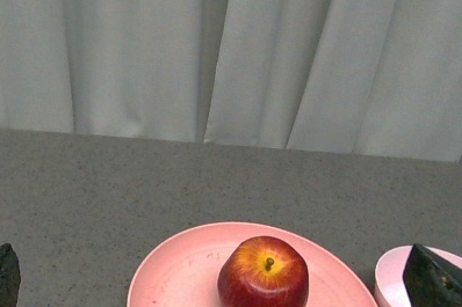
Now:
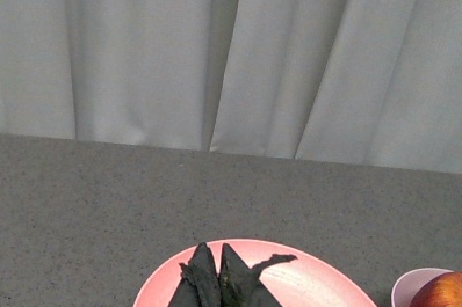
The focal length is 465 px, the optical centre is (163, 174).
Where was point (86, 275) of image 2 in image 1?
[86, 258]
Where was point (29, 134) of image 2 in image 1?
[29, 129]
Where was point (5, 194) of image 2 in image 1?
[6, 184]
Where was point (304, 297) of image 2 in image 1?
hidden
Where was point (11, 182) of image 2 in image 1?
[12, 173]
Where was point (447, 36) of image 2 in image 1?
[429, 28]
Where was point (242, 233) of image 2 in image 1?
[235, 218]
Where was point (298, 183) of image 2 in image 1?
[289, 172]
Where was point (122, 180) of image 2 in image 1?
[119, 170]
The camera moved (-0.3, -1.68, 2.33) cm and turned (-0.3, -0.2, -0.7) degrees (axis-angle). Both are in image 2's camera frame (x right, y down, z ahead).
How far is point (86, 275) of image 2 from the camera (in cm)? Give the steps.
Same point in image 1: (86, 258)
Lens distortion: small
With the camera's turn undone = (86, 258) rotated by (0.3, 0.2, 0.7) degrees = (87, 255)
Shift in y = 255 - 275 = -20 px
Pixels from centre = 255 - 174 = 81 px
Depth = (focal length * move down - pixels from centre * move ahead) / shift = (465 * (-1.68) - 81 * 2.33) / (-20) = (-781.2 - 188.73) / (-20) = -969.93 / (-20) = 48.5 cm
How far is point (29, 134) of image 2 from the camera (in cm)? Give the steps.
Same point in image 1: (29, 129)
Lens distortion: small
With the camera's turn undone = (29, 129) rotated by (0.3, 0.2, 0.7) degrees = (31, 125)
Shift in y = 125 - 134 = -9 px, too small to triangulate
Depth ~ 70.8 cm
